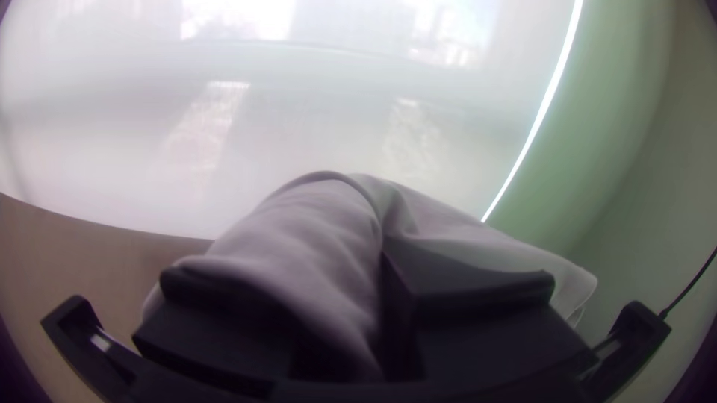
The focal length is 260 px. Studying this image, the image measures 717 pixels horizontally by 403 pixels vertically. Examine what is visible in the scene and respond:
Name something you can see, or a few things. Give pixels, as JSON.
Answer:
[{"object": "grey cloth", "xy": [314, 245]}]

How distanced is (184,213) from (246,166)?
14.6 cm

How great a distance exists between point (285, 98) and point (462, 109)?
0.258m

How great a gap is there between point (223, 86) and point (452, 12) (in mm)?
307

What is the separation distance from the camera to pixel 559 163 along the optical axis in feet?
1.639

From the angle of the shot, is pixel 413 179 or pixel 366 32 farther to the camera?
pixel 413 179

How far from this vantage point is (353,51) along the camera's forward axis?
28.7 cm

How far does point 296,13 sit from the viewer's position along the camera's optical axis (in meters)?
0.245

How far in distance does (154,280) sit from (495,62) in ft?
1.744

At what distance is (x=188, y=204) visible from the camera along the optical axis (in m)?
0.344

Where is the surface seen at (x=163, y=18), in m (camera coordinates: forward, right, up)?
(0.199, -0.237, 0.185)

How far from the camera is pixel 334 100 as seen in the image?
0.319 meters

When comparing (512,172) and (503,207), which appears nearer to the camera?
(512,172)

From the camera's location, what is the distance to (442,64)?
1.036 ft

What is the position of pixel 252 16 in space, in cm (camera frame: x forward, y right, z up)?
(23.5, -12.2, 17.6)

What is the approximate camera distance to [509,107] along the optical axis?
0.378m

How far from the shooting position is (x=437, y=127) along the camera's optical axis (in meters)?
0.375
